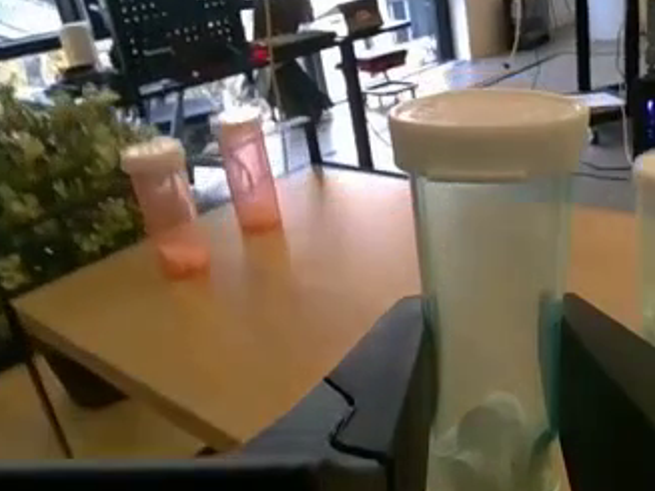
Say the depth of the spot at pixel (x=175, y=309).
The spot at pixel (x=175, y=309) sits about 28.7 centimeters away.
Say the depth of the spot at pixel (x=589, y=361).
The spot at pixel (x=589, y=361) sits about 7.7 centimeters away.
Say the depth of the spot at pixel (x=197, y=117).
The spot at pixel (x=197, y=117) sits about 335.4 centimeters away.
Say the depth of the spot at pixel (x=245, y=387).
The spot at pixel (x=245, y=387) sits about 22.6 centimeters away.
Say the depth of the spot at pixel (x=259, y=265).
The spot at pixel (x=259, y=265) sits about 30.9 centimeters away.
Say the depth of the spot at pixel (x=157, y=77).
The spot at pixel (x=157, y=77) sits about 221.5 centimeters away.
